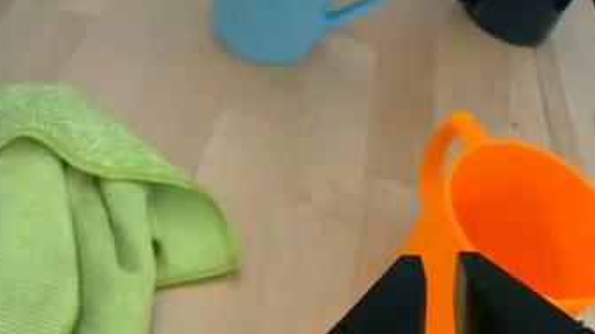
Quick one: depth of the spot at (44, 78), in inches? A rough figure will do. 14
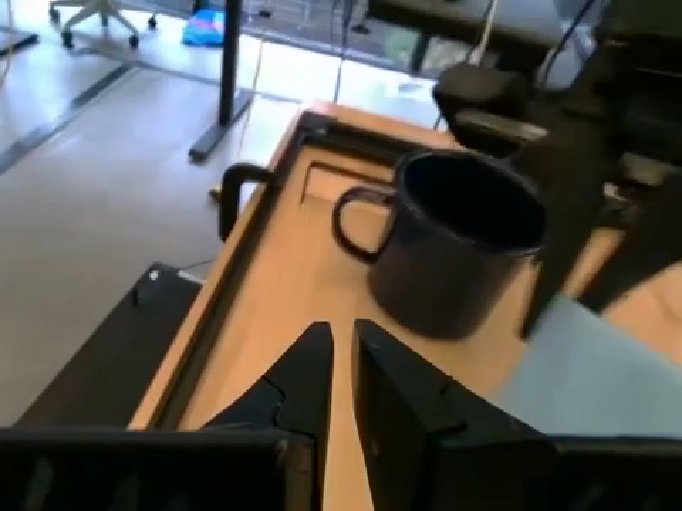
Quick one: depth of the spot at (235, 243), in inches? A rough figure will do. 21
